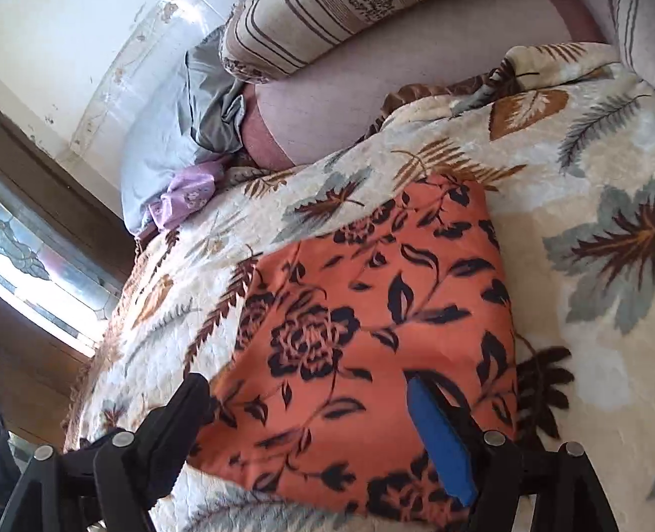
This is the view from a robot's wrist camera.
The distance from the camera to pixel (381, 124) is 50.9 cm.
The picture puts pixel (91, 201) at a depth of 101.4 cm.
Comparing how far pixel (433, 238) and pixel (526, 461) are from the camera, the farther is pixel (433, 238).
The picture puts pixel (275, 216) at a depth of 50.9 cm.
